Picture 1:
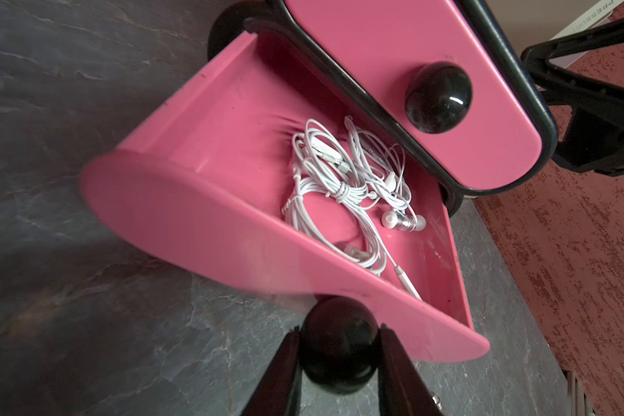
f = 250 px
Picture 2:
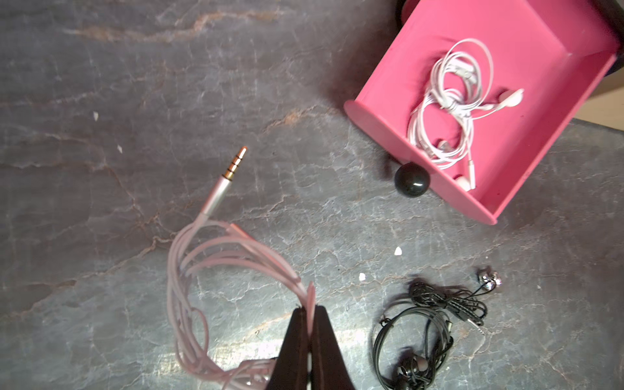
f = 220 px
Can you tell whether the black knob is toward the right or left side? Right.
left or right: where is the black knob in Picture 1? Right.
